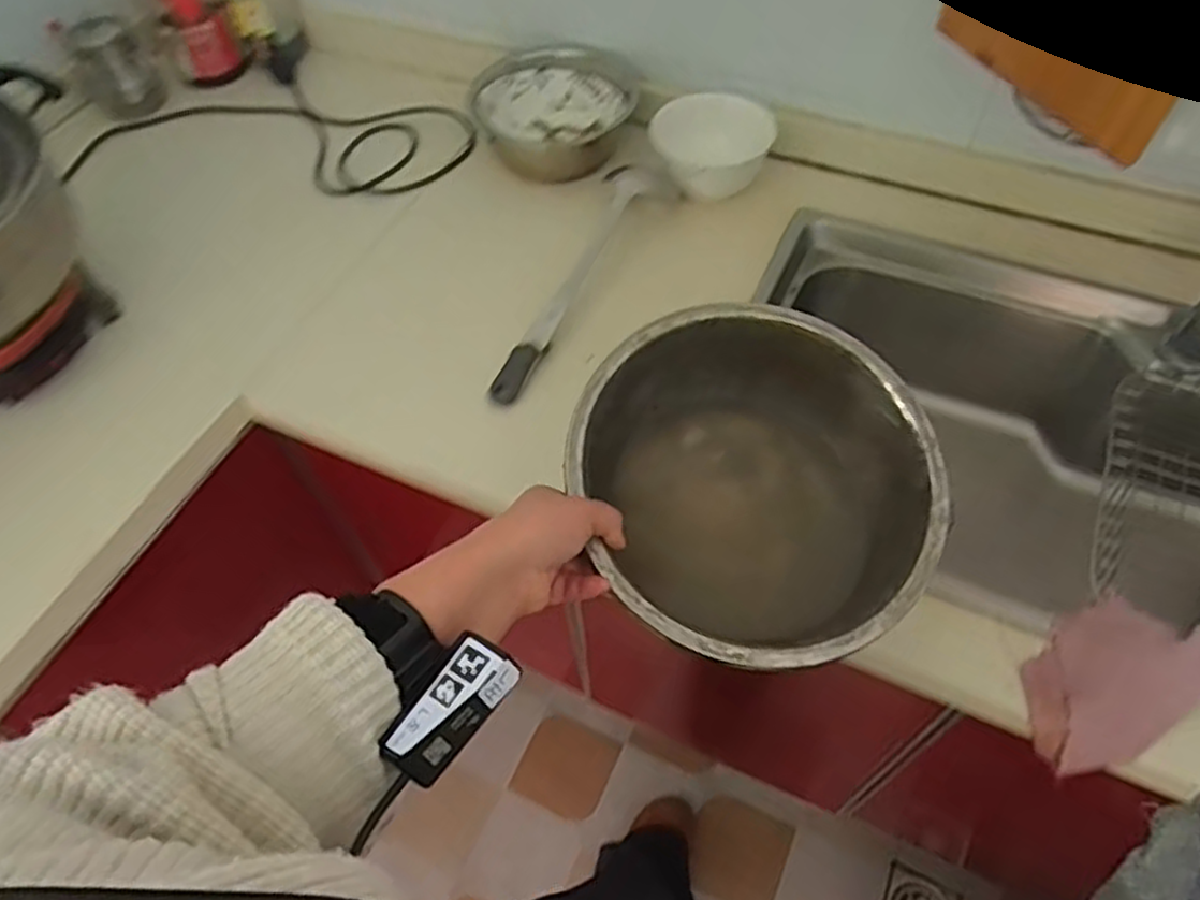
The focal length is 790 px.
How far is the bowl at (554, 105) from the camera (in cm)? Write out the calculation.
Edge pixels: (468, 103), (637, 103)
Physical size ~ 20.9 cm
Size in the image = 637 - 468 = 169 px
Depth = focal length * physical size / size in the image = 790 * 20.9 / 169 = 97.7 cm
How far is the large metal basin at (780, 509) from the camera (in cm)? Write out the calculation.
Edge pixels: (562, 480), (948, 480)
Physical size ~ 27.6 cm
Size in the image = 948 - 562 = 386 px
Depth = focal length * physical size / size in the image = 790 * 27.6 / 386 = 56.5 cm
